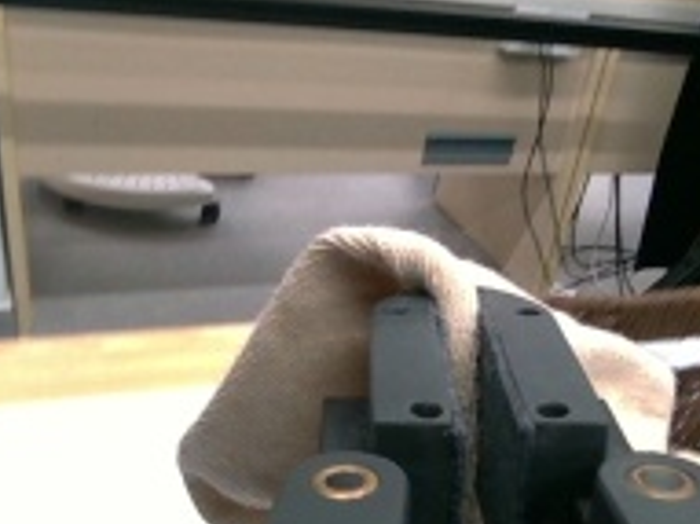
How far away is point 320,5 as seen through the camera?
1158 mm

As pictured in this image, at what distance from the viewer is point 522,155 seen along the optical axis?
5.825 ft

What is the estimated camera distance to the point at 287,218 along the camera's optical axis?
7.220 feet

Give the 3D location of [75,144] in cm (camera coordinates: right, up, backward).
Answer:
(-49.0, 20.8, -145.1)

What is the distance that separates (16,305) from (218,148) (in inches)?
19.16

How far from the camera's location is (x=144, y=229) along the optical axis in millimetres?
2033

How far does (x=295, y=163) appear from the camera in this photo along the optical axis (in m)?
1.61

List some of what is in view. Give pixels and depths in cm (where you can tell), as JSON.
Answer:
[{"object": "wooden desk", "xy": [328, 93], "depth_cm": 155.9}, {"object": "beige sock", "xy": [306, 353]}]

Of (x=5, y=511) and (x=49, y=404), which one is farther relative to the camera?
(x=49, y=404)

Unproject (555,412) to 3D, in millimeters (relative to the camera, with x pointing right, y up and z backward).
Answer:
(21, -15, -79)

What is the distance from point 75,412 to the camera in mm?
433

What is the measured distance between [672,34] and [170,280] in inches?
45.28

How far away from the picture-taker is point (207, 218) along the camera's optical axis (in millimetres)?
2135

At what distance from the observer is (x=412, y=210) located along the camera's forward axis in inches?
93.06

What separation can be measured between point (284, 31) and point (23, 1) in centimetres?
54.3

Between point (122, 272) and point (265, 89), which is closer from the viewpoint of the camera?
point (265, 89)

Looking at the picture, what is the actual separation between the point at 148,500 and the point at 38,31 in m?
1.15

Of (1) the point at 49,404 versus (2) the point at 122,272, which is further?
(2) the point at 122,272
